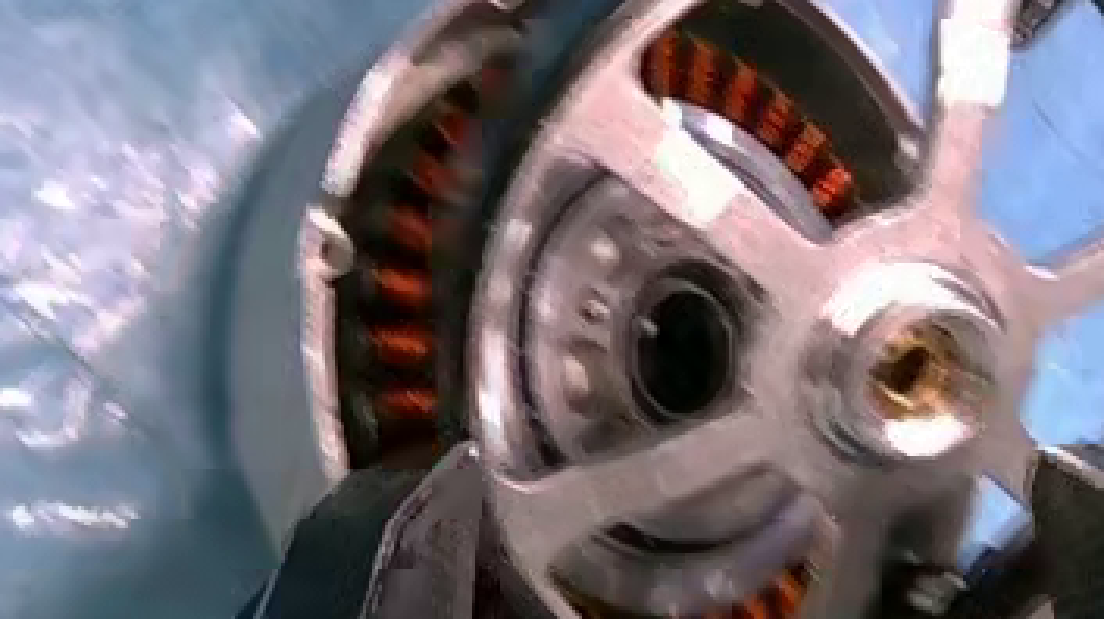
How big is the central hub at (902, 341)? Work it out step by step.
Physical span ≈ 1.6 cm
Opposite edges: (902, 267), (902, 457)
Span in pixels = 457 - 267 = 190 px
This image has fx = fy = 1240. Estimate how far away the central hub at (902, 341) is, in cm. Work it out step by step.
Distance from the camera = focal length · physical span / span in pixels = 1240 · 1.6 / 190 = 10.4 cm
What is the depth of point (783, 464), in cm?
10.7
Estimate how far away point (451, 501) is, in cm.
9.1
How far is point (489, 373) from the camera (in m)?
0.102
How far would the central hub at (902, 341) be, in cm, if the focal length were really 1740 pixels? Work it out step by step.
Distance from the camera = focal length · physical span / span in pixels = 1740 · 1.6 / 190 = 14.7 cm
